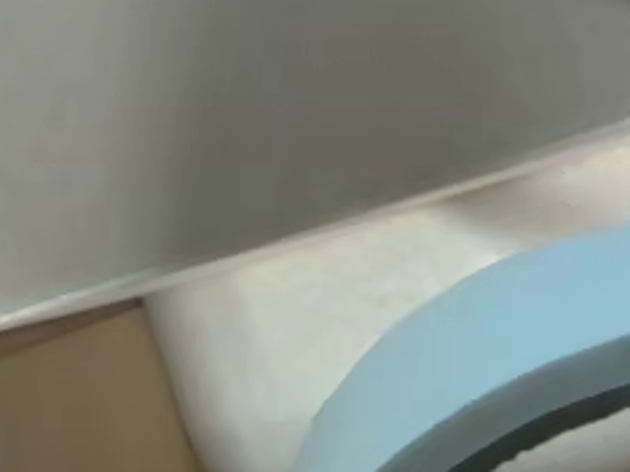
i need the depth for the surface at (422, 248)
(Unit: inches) 8.9 in.
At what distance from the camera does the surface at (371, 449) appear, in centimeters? 7.2 cm.
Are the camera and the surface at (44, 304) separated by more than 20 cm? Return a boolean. False
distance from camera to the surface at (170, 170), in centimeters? 13.7 cm.
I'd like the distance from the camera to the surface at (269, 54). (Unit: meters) 0.139 m.
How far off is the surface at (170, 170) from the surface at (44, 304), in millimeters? 29 mm.
